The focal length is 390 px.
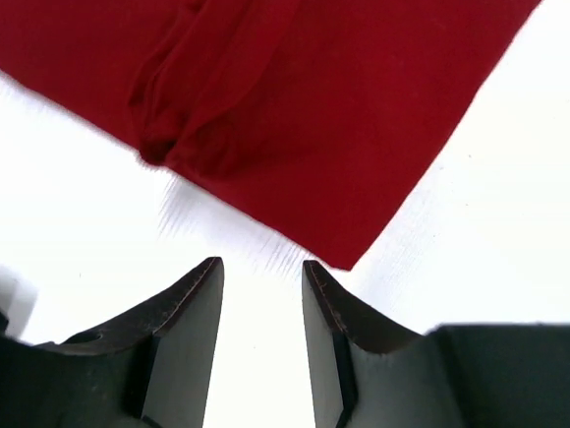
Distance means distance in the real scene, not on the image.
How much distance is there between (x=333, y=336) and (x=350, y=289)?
24.5 centimetres

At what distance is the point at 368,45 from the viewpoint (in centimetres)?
26.4

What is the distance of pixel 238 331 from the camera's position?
0.30 metres

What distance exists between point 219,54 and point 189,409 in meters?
0.20

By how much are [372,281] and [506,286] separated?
126mm

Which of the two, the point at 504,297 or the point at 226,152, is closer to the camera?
the point at 226,152

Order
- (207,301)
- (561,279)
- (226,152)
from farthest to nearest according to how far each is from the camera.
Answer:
(561,279) > (226,152) > (207,301)

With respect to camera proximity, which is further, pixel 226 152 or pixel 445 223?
pixel 445 223

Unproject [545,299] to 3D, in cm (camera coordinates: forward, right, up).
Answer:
(34.8, 23.6, -7.8)

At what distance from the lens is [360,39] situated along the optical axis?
262mm

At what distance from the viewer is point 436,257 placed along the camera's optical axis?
321 mm

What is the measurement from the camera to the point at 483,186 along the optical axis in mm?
317

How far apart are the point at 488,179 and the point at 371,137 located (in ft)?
0.38

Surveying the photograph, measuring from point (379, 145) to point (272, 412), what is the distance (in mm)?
236

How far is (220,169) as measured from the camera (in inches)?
9.97

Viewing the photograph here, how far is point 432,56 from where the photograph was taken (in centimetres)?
27.5

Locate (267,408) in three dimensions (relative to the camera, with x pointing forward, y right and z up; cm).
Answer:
(31.9, -1.5, -16.5)

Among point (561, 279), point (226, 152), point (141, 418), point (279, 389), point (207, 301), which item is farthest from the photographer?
point (561, 279)

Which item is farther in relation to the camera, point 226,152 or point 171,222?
point 171,222

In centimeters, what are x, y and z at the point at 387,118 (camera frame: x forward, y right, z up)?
(27.6, 7.3, 6.8)

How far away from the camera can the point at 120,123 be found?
25.7 centimetres

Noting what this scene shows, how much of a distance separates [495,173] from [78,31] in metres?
0.32

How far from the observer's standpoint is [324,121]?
0.26 meters
